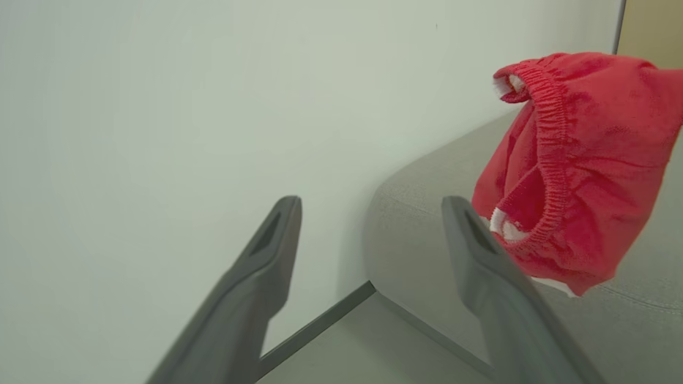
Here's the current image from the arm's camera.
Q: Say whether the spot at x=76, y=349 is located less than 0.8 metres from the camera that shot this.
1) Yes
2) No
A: 1
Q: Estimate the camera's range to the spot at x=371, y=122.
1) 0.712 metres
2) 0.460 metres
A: 1
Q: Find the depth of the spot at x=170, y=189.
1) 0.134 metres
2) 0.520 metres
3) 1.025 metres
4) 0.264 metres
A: 2
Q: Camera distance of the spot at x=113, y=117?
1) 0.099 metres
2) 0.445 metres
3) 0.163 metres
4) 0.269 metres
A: 2
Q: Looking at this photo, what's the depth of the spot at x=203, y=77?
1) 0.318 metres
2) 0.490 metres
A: 2
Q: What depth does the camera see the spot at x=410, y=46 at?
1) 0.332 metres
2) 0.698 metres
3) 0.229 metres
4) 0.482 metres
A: 2
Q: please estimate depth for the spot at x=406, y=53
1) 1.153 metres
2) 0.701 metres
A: 2
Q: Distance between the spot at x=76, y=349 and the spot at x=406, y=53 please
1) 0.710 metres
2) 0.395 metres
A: 1
